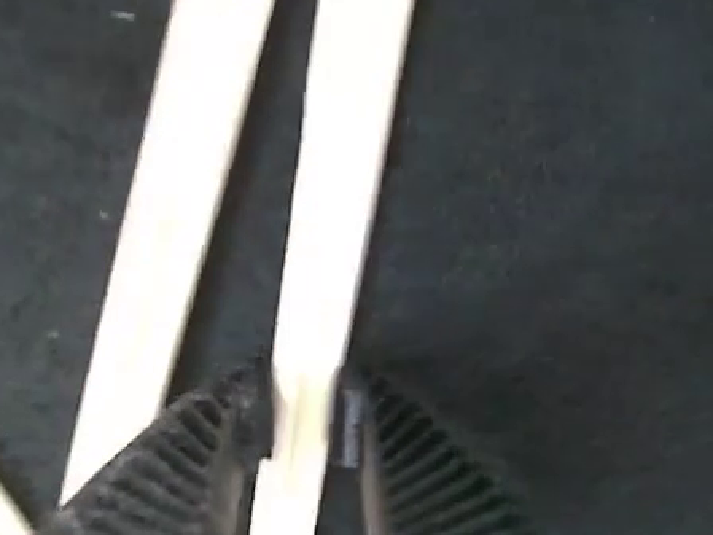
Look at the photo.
How far is pixel (346,131) from where the picture was taken? (in metres) Just the number.
0.113

Compute the depth of pixel (648,8) in camera coordinates. (in metres) Just the number.
0.110

Compare pixel (661,460) with pixel (282,53): which one is closer to the camera?
pixel (282,53)

Taking depth into account, what's the distance between pixel (648,8) and pixel (685,217)? (in metres) Just the number.
0.033

